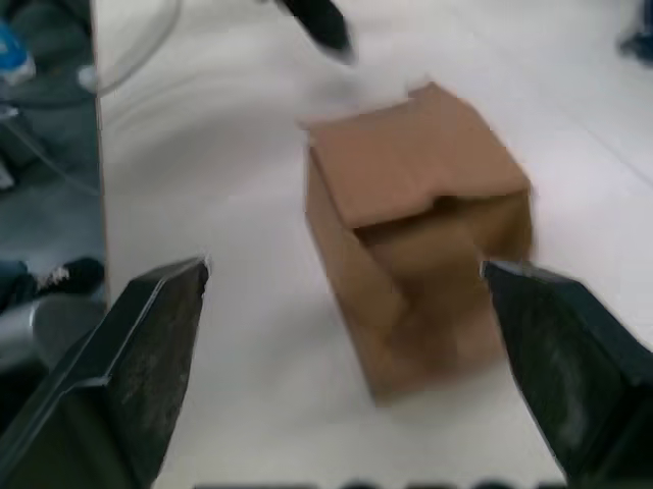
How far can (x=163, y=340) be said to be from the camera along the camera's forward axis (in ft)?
0.24

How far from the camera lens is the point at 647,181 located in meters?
0.28

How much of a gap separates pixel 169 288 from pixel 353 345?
140 mm

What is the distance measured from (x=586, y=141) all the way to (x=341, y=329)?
9.57 inches

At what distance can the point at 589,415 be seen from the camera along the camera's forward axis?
0.06 m

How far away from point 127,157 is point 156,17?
0.19 meters

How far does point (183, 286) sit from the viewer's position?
8.2 cm

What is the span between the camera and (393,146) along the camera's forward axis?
0.20m

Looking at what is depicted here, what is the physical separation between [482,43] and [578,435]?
1.248 feet

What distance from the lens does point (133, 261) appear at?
239 millimetres

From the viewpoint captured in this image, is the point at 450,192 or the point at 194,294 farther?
the point at 450,192

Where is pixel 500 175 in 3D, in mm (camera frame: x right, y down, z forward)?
(81, -31, 186)

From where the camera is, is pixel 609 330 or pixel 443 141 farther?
pixel 443 141

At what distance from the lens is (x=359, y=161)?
197 millimetres

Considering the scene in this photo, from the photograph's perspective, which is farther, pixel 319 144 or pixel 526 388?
pixel 319 144

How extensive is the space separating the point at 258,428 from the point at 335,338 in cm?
5.5

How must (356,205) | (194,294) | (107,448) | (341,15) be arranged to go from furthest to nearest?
(341,15)
(356,205)
(194,294)
(107,448)

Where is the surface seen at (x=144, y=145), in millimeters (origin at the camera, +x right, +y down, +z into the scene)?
(-136, -72, 295)

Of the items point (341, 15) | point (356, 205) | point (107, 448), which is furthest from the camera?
point (341, 15)

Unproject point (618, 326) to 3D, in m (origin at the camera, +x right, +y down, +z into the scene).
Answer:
(0.048, 0.014, 0.064)

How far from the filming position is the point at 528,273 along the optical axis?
8.4cm

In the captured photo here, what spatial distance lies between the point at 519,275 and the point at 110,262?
0.23 metres

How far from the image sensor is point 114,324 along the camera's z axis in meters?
0.07
